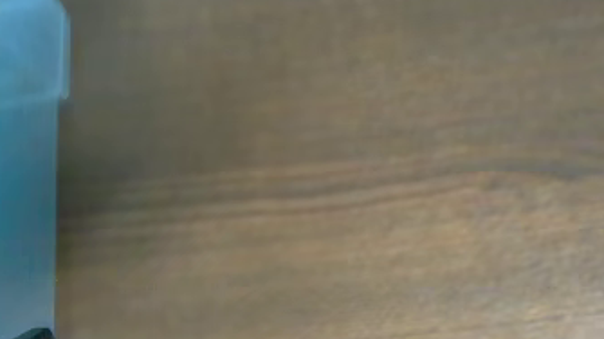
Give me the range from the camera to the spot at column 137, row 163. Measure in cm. 35.5
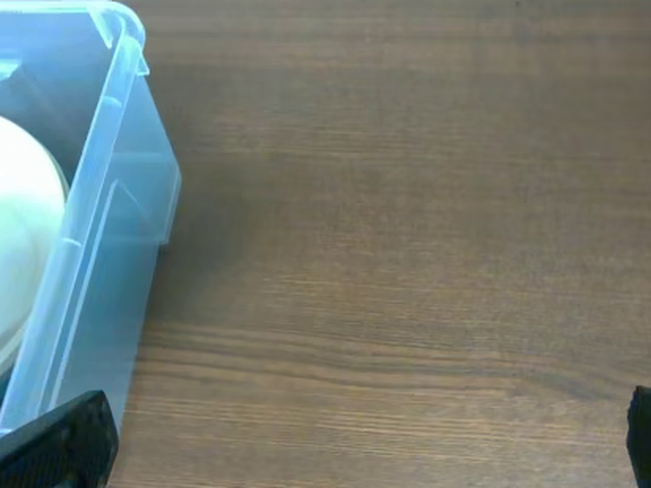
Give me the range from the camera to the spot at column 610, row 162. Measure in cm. 38.8
